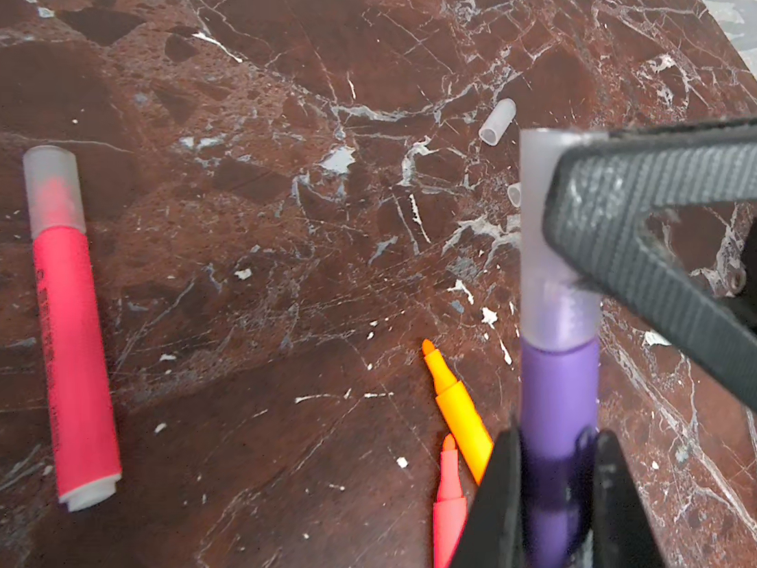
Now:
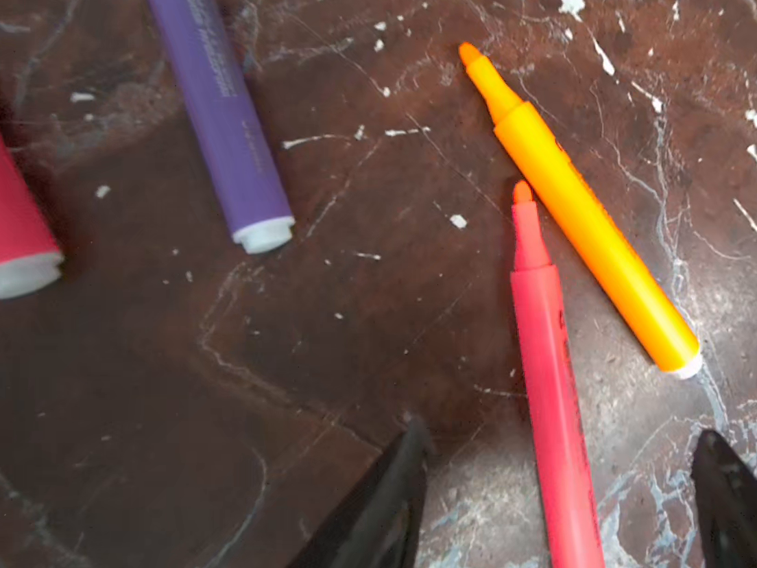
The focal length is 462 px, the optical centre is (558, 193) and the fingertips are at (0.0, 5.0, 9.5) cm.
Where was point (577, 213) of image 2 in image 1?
[482, 459]
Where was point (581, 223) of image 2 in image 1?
[484, 466]
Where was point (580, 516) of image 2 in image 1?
out of view
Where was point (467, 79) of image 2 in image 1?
[423, 362]
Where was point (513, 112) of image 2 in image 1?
[451, 388]
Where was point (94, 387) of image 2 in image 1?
out of view
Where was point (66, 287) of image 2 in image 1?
[110, 504]
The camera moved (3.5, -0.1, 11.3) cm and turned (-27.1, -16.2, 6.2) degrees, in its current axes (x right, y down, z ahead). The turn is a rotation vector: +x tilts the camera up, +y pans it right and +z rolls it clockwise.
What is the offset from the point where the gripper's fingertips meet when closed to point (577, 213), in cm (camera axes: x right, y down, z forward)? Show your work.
Match in image 1: (482, 459)
Lens distortion: small
With the camera's turn undone = (482, 459) rotated by (27.1, 16.2, -6.2) degrees = (631, 214)
Shift in x = 631 - 577 = 54 px
Pixels from centre = 631 - 558 = 73 px
Depth = (focal length × move right - pixels from centre × move ahead) / shift = (462 × 3.5 - 73 × 11.3) / 54 = (1617 - 824.9) / 54 = 792.1 / 54 = 14.7 cm
Right of the camera = (x - centre x) × depth / focal length = (577 - 558) × 14.7 / 462 = 0.6 cm
Down from the camera = (y - centre y) × depth / focal length = (213 - 193) × 14.7 / 462 = 0.6 cm
Offset = (right, down, depth) - fingertips = (0.6, 0.6, 14.7) - (0.0, 5.0, 9.5) = (0.6, -4.4, 5.2) cm
Between the fingers? no
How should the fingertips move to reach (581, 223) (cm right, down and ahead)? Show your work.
Match in image 1: (484, 466)
Lens distortion: small
With the camera's turn undone = (484, 466) rotated by (27.1, 16.2, -6.2) degrees = (634, 219)
Shift in x = 634 - 581 = 53 px
Pixels from centre = 634 - 558 = 76 px
Depth = (focal length × move right - pixels from centre × move ahead) / shift = (462 × 3.5 - 76 × 11.3) / 53 = (1617 - 858.8) / 53 = 758.2 / 53 = 14.3 cm
Right of the camera = (x - centre x) × depth / focal length = (581 - 558) × 14.3 / 462 = 0.7 cm
Down from the camera = (y - centre y) × depth / focal length = (223 - 193) × 14.3 / 462 = 0.9 cm
Offset = (right, down, depth) - fingertips = (0.7, 0.9, 14.3) - (0.0, 5.0, 9.5) = (0.7, -4.1, 4.8) cm
Between the fingers? no
